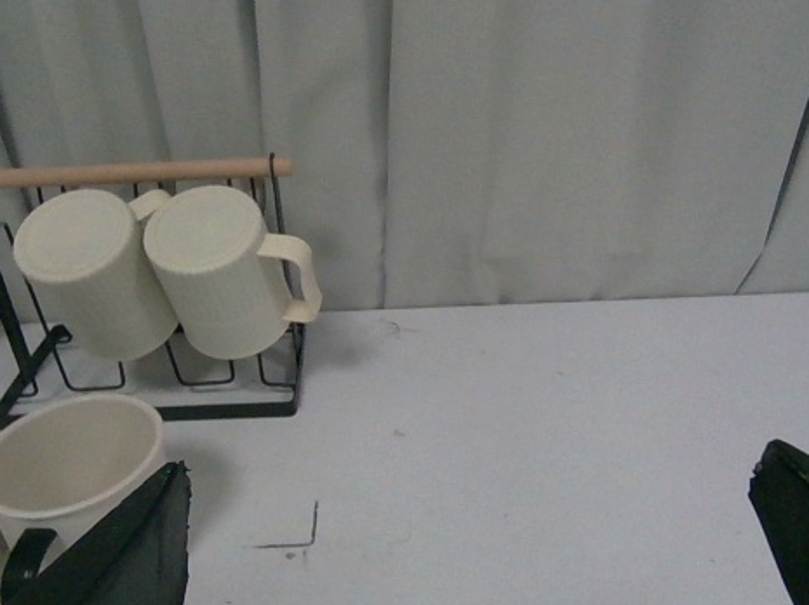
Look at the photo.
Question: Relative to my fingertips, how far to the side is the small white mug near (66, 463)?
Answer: 19.8 cm left

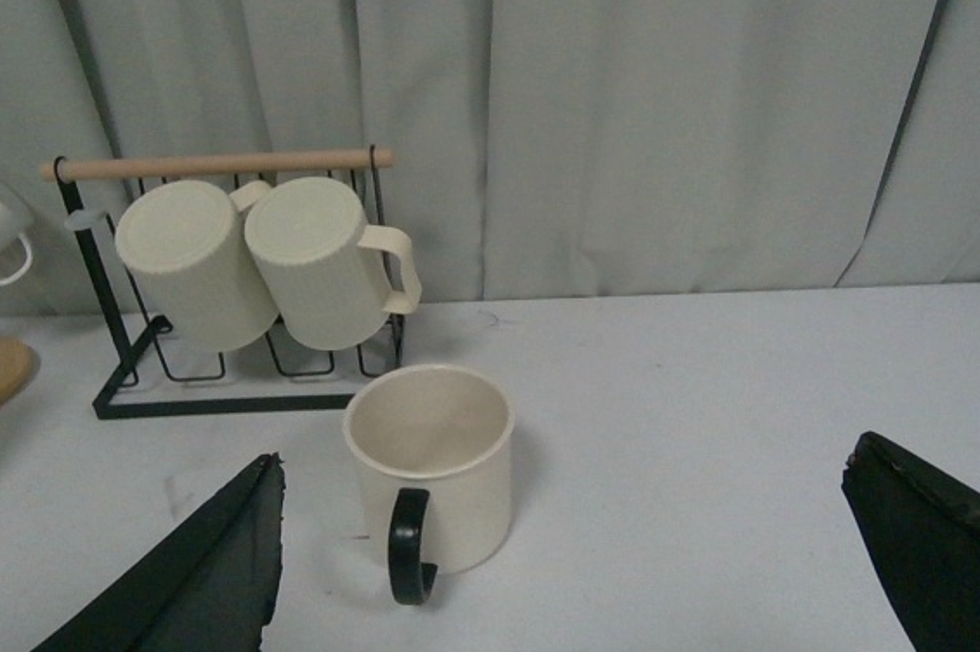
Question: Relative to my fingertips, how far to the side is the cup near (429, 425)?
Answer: 4.2 cm left

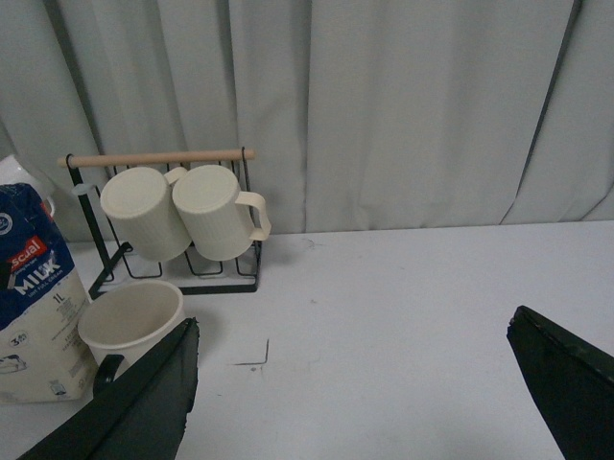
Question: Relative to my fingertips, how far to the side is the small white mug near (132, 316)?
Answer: 19.6 cm left

